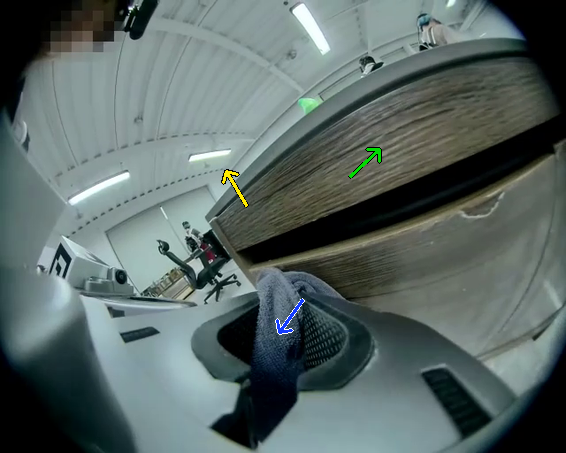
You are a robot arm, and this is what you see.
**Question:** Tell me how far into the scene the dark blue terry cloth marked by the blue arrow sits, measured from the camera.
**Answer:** 7.3 cm

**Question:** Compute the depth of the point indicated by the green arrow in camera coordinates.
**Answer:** 6.0 cm

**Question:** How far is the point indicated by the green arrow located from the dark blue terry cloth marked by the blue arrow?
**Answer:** 12.6 cm

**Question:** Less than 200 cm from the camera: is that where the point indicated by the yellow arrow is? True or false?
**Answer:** false

